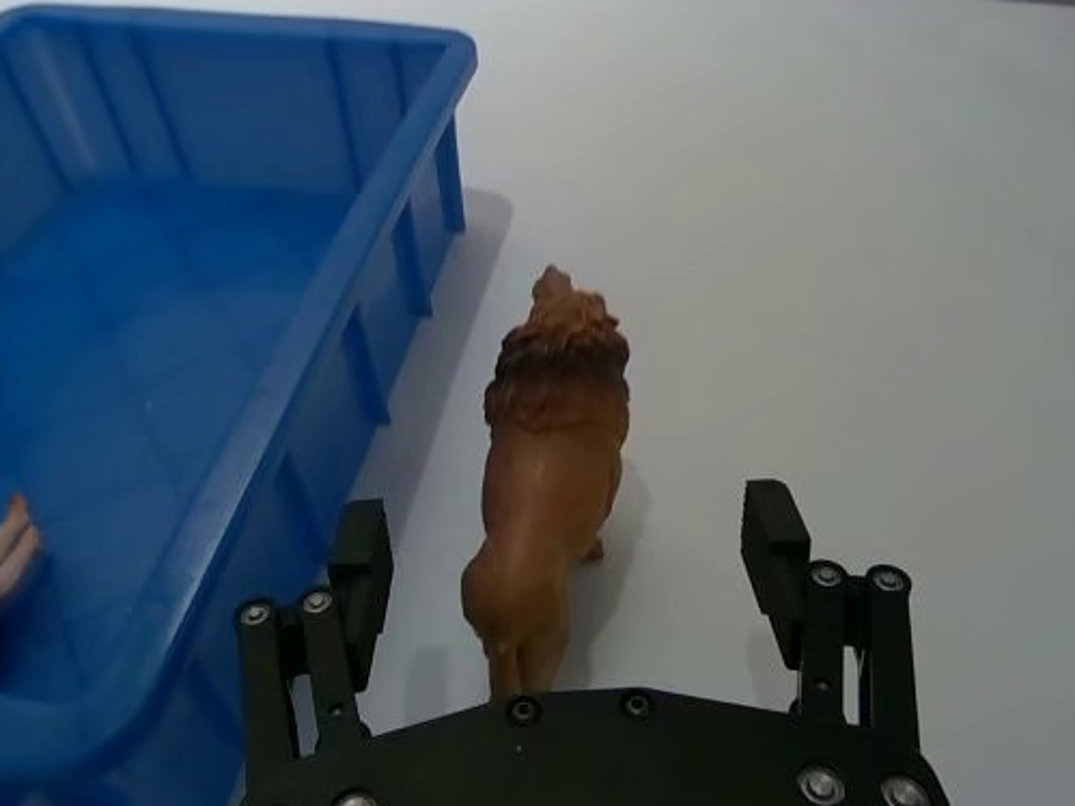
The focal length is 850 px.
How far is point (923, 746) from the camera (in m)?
0.189
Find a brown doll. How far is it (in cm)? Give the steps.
Position in the image: (556, 395)
Edge pixels: (485, 477), (614, 494)
Size in the image = sqrt((614 - 485)**2 + (494 - 477)**2) = 130 px
Actual size ~ 2.9 cm
Depth = focal length * actual size / size in the image = 850 * 2.9 / 130 = 19.0 cm
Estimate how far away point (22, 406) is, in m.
0.260
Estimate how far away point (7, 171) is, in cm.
30.3
